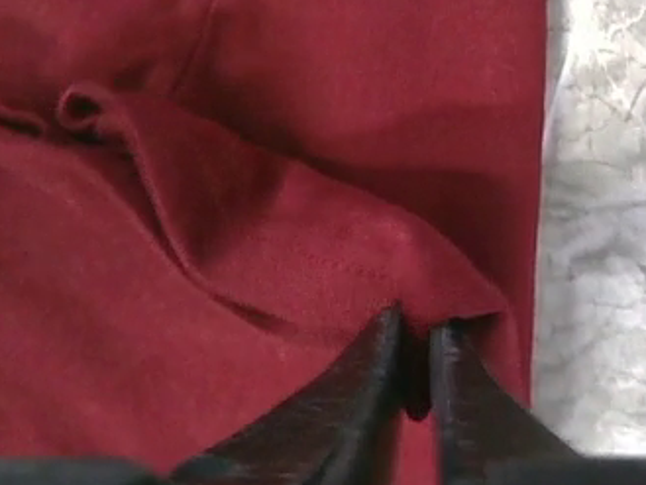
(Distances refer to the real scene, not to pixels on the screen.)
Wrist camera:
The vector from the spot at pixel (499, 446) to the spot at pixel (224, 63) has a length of 13.4 cm.
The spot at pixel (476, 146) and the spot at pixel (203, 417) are 11.0 cm apart.
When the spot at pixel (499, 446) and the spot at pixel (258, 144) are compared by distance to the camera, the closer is the spot at pixel (499, 446).
